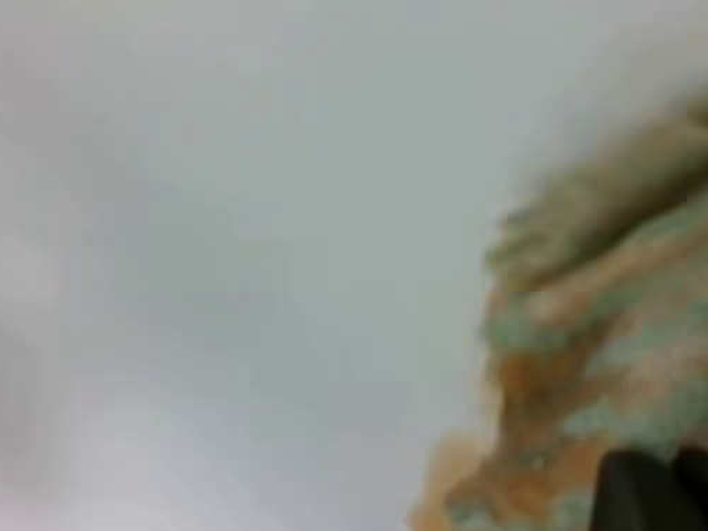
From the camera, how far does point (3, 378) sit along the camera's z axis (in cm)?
23.3

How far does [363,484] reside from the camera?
199 millimetres

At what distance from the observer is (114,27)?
220 millimetres

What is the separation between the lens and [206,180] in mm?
212

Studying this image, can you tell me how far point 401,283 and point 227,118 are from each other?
0.198ft

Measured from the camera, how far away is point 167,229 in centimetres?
21.5

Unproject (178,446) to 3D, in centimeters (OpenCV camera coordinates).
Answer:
(-4.5, 4.7, 21.7)

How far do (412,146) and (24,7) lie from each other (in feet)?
0.382

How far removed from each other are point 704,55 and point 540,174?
0.125 ft

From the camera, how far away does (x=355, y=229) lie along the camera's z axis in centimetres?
19.8

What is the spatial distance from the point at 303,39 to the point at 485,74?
45mm

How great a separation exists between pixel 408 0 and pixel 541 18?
3.0 centimetres

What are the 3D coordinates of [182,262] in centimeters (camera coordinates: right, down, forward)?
(-4.3, -0.1, 21.4)

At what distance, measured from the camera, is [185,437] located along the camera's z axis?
0.710 feet

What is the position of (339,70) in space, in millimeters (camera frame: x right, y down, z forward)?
(-3, -45, 199)

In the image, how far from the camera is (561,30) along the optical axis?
0.598 feet

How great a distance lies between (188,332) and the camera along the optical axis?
0.703 feet

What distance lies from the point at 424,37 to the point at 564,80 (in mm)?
32
